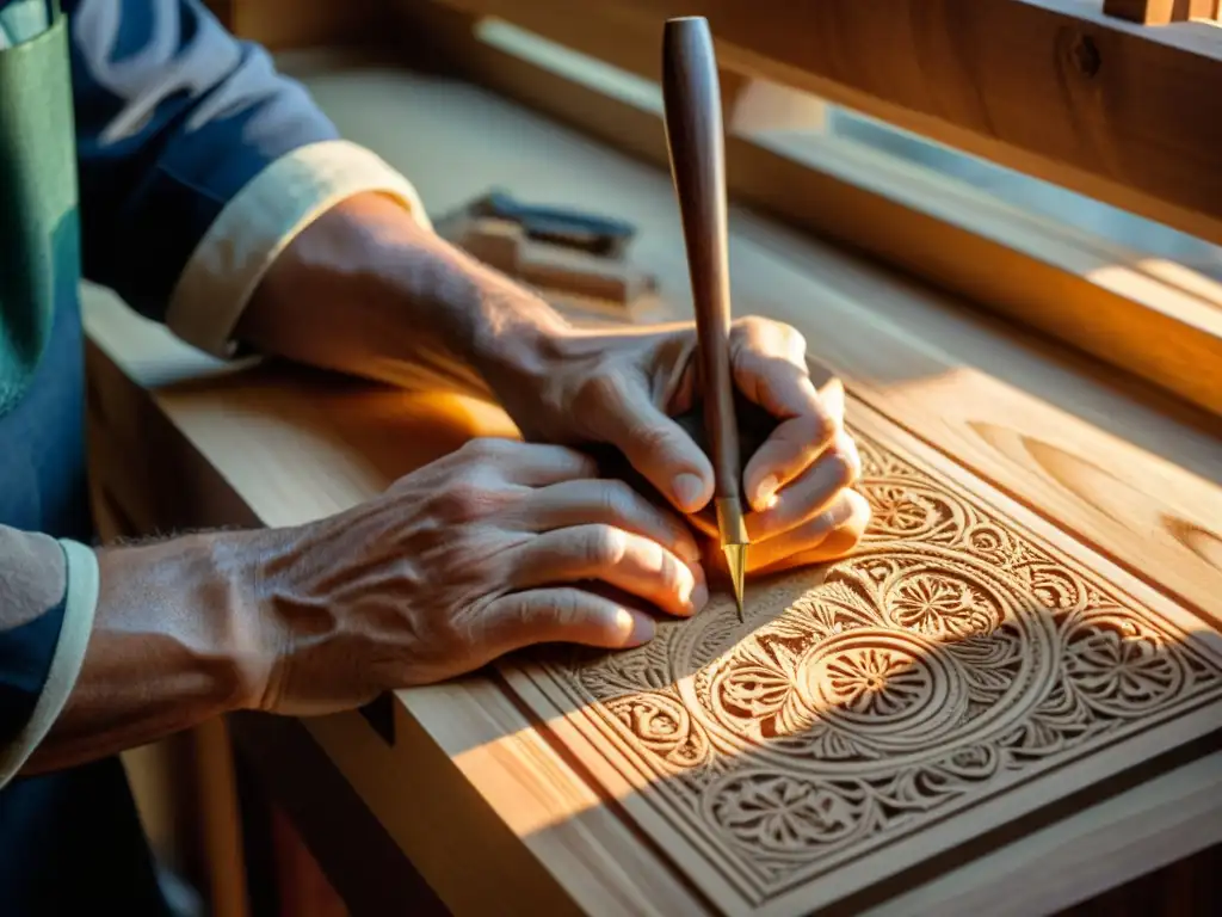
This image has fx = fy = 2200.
Calculate the distance from the metal tool on bench @ (551, 247) to the cream cuff @ (271, 234). Around 16 cm.
Report the depth value at the wooden carving tool @ (707, 256). It's 76 cm away.
The length of the wooden carving tool @ (707, 256) is what? 21 cm, roughly.
